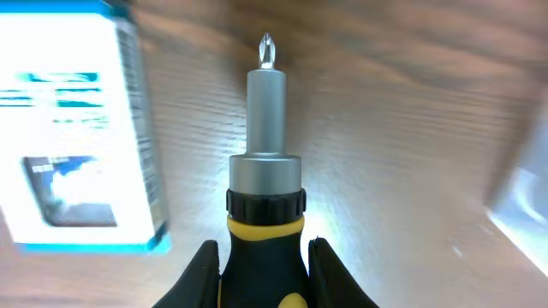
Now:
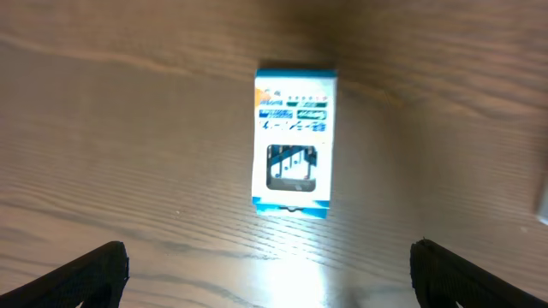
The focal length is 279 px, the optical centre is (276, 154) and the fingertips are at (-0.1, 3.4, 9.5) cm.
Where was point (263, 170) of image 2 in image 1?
[29, 197]
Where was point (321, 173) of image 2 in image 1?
[128, 198]
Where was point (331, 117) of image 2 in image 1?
[122, 100]
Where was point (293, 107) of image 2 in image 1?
[45, 83]
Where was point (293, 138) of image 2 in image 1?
[64, 143]
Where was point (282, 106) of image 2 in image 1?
[26, 82]
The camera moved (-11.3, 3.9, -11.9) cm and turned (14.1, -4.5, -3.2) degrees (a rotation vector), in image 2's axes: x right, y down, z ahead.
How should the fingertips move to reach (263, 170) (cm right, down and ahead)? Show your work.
Same point in image 1: (29, 197)
Lens distortion: small
Corrected for the turn = (29, 197) rotated by (-14.1, 4.5, 3.2) degrees = (48, 252)
Shift in x = 48 - 263 = -215 px
Pixels from centre = 48 - 276 = -228 px
Depth = (focal length * move right - pixels from centre * move ahead) / shift = (279 * (-11.3) - (-228) * (-11.9)) / (-215) = (-3152.7 - 2713.2) / (-215) = -5865.9 / (-215) = 27.3 cm
Right of the camera = (x - centre x) * depth / focal length = (263 - 276) * 27.3 / 279 = -1.3 cm
Down from the camera = (y - centre y) * depth / focal length = (170 - 154) * 27.3 / 279 = 1.6 cm
From the fingertips = (right, down, depth) - fingertips = (-1.3, 1.6, 27.3) - (-0.1, 3.4, 9.5) = (-1.2, -1.8, 17.8) cm
Would closing now pinch that exact spot? no
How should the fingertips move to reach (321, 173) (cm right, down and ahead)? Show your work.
Same point in image 1: (128, 198)
Lens distortion: small
Corrected for the turn = (128, 198) rotated by (-14.1, 4.5, 3.2) degrees = (142, 261)
Shift in x = 142 - 321 = -179 px
Pixels from centre = 142 - 276 = -134 px
Depth = (focal length * move right - pixels from centre * move ahead) / shift = (279 * (-11.3) - (-134) * (-11.9)) / (-179) = (-3152.7 - 1594.6) / (-179) = -4747.3 / (-179) = 26.5 cm
Right of the camera = (x - centre x) * depth / focal length = (321 - 276) * 26.5 / 279 = 4.3 cm
Down from the camera = (y - centre y) * depth / focal length = (173 - 154) * 26.5 / 279 = 1.8 cm
From the fingertips = (right, down, depth) - fingertips = (4.3, 1.8, 26.5) - (-0.1, 3.4, 9.5) = (4.4, -1.6, 17.0) cm
Would closing now pinch that exact spot? no
